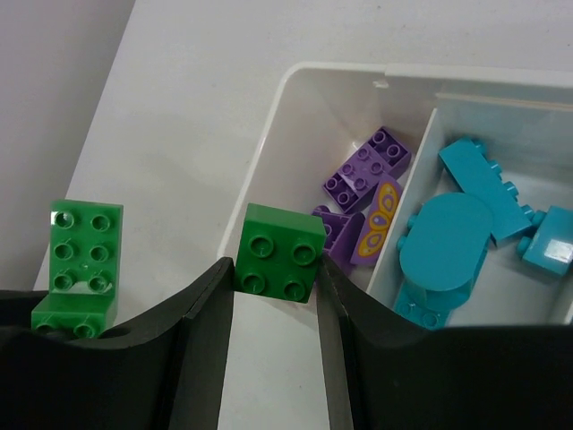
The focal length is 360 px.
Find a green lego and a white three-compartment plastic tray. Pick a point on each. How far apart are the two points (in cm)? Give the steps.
Green lego: at (281, 244), depth ≈ 13.1 cm
White three-compartment plastic tray: at (329, 107), depth ≈ 24.9 cm
Difference across the image ≈ 9.3 cm
Depth difference = 24.9 − 13.1 = 11.8 cm
Straight-line distance = √(difference across the image² + depth difference²) = √(9.3² + 11.8²) = 15.0 cm
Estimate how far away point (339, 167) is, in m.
0.269
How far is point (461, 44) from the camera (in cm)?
25.8
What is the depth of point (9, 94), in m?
0.512
